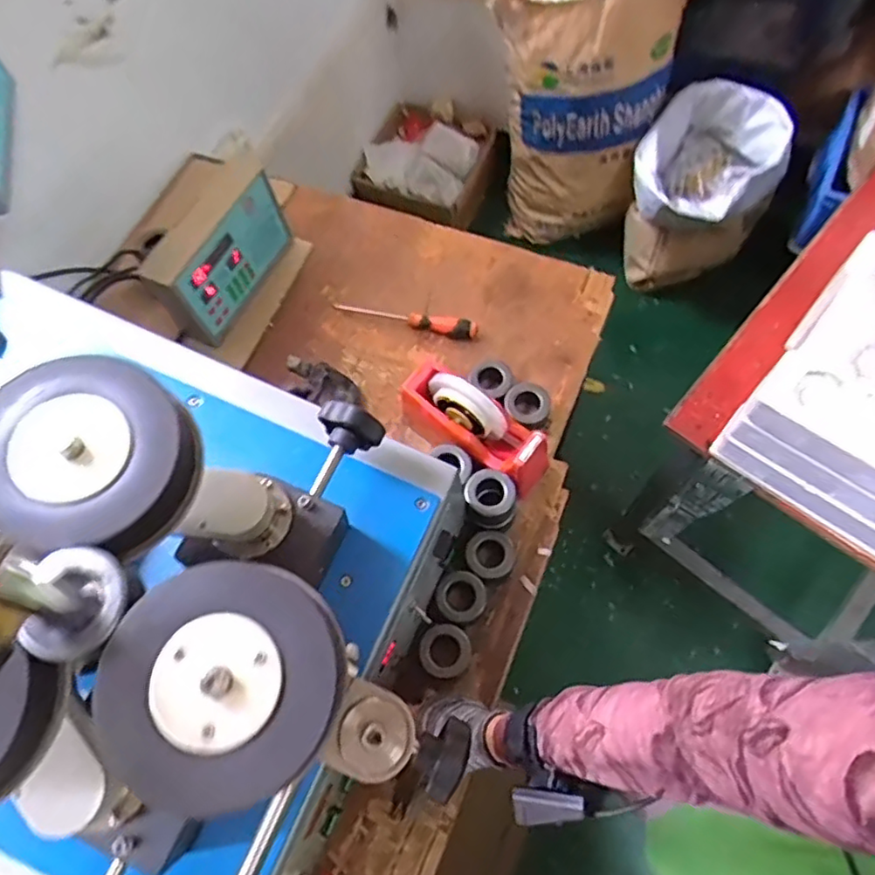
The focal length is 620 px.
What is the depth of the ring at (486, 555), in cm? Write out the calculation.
Endpoints: (464, 555), (516, 555)
Real span ≈ 6.4 cm
Span in pixels = 516 - 464 = 52 px
Distance from the camera = focal length · real span / span in pixels = 620 · 6.4 / 52 = 76.3 cm
